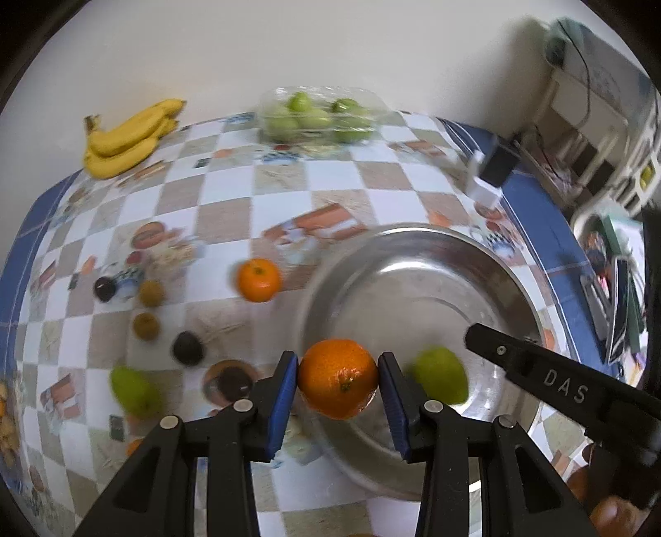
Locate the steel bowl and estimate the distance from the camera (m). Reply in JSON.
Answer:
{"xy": [413, 268], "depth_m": 0.237}

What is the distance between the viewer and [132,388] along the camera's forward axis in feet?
0.449

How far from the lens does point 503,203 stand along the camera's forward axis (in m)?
0.317

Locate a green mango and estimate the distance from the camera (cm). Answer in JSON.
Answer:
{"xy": [131, 390], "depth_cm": 13.5}

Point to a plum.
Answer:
[103,288]

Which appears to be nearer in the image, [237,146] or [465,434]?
[465,434]

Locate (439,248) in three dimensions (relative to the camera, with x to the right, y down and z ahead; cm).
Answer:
(10.2, -4.2, 23.1)

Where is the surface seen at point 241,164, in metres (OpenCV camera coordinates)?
(-0.125, -0.168, 0.291)

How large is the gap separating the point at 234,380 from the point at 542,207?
532mm

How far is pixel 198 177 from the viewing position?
276 mm

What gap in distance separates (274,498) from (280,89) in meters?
0.530

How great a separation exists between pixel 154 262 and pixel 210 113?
1.104 ft

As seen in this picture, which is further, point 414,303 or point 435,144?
point 435,144

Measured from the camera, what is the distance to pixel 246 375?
0.170 metres

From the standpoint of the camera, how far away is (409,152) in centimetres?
33.8

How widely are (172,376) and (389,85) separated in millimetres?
560

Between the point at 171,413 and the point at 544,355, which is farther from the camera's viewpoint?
the point at 171,413

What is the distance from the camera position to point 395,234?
219mm

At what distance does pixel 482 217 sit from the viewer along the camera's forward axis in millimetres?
290

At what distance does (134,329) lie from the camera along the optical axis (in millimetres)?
167
